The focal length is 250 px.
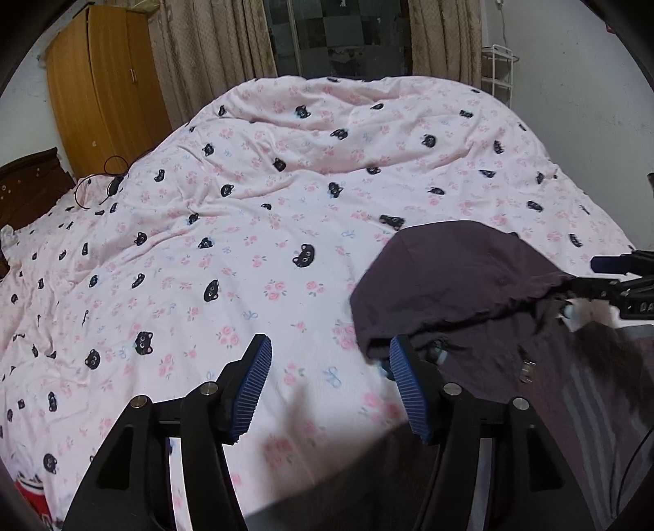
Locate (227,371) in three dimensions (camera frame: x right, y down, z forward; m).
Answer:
(-0.038, 0.037, 0.086)

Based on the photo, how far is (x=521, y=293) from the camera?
0.176 metres

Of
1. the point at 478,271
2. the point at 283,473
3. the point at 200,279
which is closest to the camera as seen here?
the point at 283,473

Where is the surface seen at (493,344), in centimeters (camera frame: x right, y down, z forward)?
(13.5, 5.6, 16.7)

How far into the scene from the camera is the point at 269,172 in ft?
1.455

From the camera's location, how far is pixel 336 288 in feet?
0.836

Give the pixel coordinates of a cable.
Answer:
(114, 185)

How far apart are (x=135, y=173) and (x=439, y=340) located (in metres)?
0.679

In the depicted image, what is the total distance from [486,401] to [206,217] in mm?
472

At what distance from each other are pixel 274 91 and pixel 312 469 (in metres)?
0.589

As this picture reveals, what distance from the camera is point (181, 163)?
426mm

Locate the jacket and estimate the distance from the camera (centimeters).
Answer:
(461, 286), 19.6 centimeters

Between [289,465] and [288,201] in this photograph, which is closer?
[289,465]

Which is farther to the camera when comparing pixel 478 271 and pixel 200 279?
pixel 200 279

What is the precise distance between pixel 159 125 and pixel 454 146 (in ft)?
5.648

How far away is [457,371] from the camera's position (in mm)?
160

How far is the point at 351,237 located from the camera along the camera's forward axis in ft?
0.997

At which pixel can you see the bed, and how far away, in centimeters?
(245, 228), 35.8 centimeters

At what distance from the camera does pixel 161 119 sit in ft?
3.807

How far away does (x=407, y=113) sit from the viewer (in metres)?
0.409
